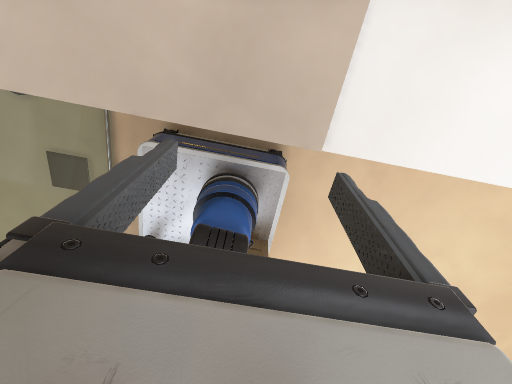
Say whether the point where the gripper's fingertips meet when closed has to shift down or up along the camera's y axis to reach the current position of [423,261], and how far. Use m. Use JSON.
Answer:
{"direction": "down", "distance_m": 0.049}

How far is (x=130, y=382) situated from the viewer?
0.142ft

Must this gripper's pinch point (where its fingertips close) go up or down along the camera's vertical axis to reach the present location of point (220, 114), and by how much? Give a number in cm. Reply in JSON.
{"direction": "up", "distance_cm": 5.4}

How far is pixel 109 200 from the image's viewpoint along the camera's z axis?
4.32 inches

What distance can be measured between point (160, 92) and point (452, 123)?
27.2 centimetres

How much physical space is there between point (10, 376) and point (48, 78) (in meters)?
0.266

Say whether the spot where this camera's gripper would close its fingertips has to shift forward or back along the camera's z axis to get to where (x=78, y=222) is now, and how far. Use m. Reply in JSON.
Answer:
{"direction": "back", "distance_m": 0.114}

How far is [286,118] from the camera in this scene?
235 mm

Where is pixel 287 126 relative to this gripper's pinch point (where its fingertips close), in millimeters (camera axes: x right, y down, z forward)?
(29, -44, 30)

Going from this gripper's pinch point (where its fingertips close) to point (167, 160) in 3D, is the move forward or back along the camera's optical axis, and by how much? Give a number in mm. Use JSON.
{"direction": "back", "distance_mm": 30}

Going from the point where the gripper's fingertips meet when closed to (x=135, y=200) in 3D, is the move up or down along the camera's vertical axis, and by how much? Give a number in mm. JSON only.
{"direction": "down", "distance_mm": 22}

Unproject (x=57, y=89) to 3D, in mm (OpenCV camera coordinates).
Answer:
(-178, -92, 227)

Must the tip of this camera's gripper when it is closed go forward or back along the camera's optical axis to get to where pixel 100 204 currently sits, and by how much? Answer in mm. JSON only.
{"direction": "back", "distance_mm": 102}

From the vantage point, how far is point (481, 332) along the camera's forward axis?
0.069 metres

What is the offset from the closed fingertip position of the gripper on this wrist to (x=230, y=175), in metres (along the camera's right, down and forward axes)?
(-0.086, -0.037, 0.638)

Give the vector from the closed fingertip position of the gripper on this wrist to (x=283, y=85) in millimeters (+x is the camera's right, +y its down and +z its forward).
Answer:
(24, -76, 15)

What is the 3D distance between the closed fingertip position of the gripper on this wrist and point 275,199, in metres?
0.734

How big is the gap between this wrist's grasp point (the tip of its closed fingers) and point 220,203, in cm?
51.9

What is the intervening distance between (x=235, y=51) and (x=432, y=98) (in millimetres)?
181

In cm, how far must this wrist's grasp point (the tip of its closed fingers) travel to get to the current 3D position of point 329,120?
8.8
